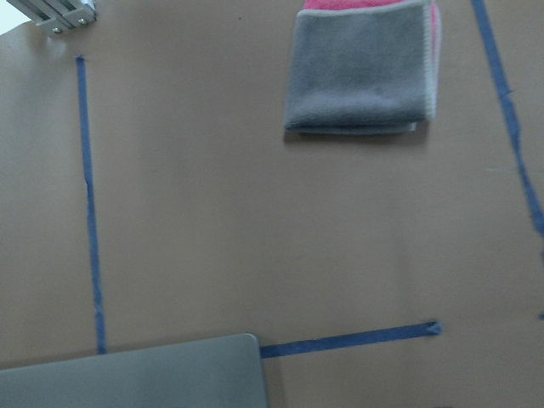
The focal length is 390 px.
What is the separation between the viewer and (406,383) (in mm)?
317

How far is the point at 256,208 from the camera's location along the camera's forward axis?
1.208 feet

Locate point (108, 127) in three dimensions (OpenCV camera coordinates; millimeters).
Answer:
(-174, -79, 415)

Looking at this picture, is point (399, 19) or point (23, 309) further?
point (23, 309)

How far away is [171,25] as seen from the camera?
16.63 inches

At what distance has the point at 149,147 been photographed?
1.318 feet

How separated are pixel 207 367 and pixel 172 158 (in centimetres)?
20.0

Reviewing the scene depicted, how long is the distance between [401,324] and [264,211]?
0.153 meters

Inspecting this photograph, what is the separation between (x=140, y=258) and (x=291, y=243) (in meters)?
0.149

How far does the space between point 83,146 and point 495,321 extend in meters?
0.421

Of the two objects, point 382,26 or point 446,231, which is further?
point 382,26

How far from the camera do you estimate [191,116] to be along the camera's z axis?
1.307 ft

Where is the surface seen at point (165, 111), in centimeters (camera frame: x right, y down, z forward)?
(-11.1, -9.4, 40.5)

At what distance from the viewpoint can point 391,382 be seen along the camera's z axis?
32.0 centimetres

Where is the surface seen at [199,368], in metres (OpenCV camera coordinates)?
(-0.065, 0.145, 0.344)

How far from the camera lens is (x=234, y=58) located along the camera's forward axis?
1.312 feet

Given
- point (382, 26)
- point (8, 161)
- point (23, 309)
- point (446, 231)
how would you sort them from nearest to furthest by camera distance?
point (446, 231) < point (382, 26) < point (23, 309) < point (8, 161)

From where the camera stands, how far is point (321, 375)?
33.1 centimetres

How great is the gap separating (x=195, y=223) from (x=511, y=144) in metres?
0.288

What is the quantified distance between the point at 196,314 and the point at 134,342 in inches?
2.56

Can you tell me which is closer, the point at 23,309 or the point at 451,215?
the point at 451,215

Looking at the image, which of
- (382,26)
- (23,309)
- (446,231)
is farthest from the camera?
(23,309)

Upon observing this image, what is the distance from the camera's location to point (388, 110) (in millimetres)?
339
